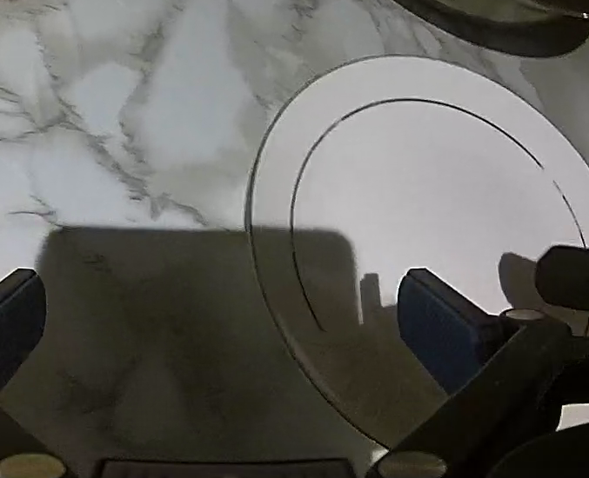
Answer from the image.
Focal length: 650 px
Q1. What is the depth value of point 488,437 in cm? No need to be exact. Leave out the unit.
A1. 7

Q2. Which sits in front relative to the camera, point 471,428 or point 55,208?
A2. point 471,428

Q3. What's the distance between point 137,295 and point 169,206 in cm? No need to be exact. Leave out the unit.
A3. 3

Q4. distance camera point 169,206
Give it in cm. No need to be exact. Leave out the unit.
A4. 21

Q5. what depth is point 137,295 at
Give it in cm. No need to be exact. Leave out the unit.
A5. 19

